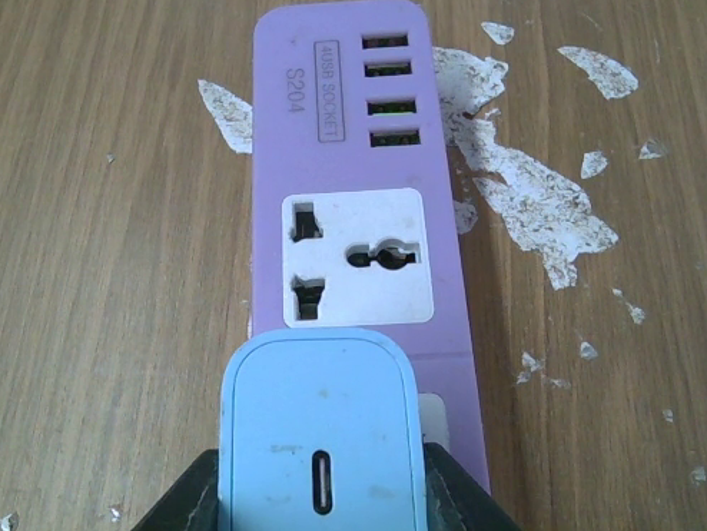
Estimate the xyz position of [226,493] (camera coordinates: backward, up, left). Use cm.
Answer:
(-7.2, -3.0, 1.7)

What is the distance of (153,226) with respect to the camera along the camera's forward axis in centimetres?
16.7

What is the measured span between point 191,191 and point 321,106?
52 mm

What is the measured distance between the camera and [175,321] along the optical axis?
156 mm

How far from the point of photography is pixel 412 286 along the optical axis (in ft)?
0.419

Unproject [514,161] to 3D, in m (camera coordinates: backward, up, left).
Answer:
(-0.175, 0.032, -0.049)

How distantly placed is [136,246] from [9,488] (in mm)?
74

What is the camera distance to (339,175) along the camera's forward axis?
0.138m

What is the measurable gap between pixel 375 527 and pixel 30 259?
14.1cm

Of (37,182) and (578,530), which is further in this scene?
(37,182)

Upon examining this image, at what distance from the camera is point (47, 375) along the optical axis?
0.492 feet

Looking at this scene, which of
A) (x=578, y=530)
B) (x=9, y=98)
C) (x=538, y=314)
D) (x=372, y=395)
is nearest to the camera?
(x=372, y=395)

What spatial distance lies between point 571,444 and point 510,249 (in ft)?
0.181

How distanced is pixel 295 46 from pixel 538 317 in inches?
3.90

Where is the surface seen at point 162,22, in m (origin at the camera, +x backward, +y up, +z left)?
(-0.197, 0.086, 0.068)

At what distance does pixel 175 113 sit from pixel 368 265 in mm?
93

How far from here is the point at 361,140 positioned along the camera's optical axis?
142 millimetres

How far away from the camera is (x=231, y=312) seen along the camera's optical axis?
0.515 ft

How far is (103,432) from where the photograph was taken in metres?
0.144

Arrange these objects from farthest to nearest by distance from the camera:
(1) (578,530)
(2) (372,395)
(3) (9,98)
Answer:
(3) (9,98)
(1) (578,530)
(2) (372,395)

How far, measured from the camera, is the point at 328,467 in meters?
0.075

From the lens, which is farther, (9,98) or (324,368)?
(9,98)

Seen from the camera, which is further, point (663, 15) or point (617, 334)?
point (663, 15)
